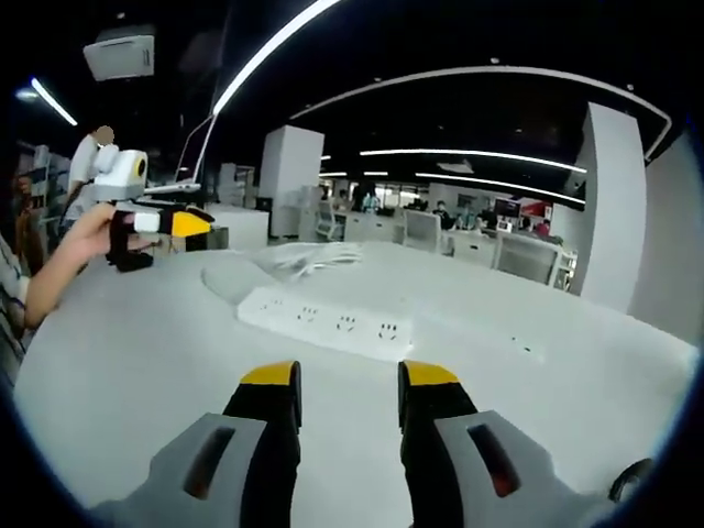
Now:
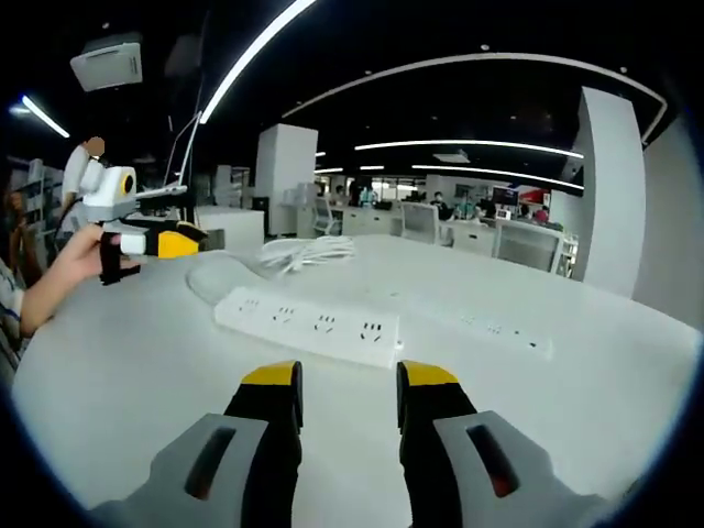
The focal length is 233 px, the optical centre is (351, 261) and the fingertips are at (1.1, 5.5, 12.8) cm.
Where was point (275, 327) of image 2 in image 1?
[299, 325]
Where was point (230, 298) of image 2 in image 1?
[252, 297]
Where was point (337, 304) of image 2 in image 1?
[350, 306]
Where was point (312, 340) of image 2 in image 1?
[335, 338]
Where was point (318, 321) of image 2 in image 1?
[340, 321]
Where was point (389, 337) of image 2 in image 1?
[404, 337]
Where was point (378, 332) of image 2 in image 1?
[394, 332]
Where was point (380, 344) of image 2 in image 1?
[395, 343]
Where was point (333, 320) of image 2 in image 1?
[354, 320]
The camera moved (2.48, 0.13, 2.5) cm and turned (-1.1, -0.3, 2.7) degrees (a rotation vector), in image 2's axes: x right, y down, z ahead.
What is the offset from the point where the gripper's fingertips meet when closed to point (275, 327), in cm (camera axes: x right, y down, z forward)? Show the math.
In image 1: (299, 325)
Lens distortion: too large to triangulate
Depth by eye ≈ 22.4 cm
Right of the camera ≈ -7.8 cm
Down from the camera ≈ 6.7 cm
Offset = (right, down, depth) − fingertips = (-7.8, 6.7, 22.4) − (1.1, 5.5, 12.8) = (-8.9, 1.2, 9.6) cm
Between the fingers? no
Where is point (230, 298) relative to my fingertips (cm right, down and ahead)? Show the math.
In image 1: (252, 297)
Lens distortion: too large to triangulate
Depth by eye ≈ 25.3 cm
Right of the camera ≈ -14.6 cm
Down from the camera ≈ 4.5 cm
Offset = (right, down, depth) − fingertips = (-14.6, 4.5, 25.3) − (1.1, 5.5, 12.8) = (-15.7, -1.0, 12.5) cm
Between the fingers? no
